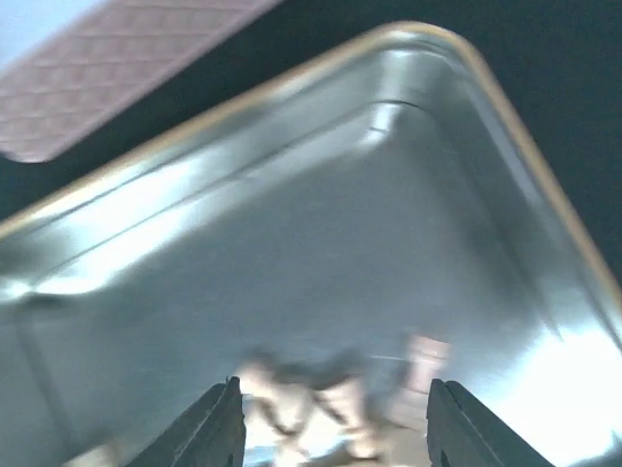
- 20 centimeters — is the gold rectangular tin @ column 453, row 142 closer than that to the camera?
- Yep
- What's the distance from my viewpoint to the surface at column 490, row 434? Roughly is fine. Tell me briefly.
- Close to 7 centimeters.
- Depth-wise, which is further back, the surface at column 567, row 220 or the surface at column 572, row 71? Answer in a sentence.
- That's the surface at column 572, row 71.
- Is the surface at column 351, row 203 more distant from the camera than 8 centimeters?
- Yep
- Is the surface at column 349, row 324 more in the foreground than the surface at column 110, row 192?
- Nope
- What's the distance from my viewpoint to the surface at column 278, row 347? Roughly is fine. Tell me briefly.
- Roughly 17 centimeters.
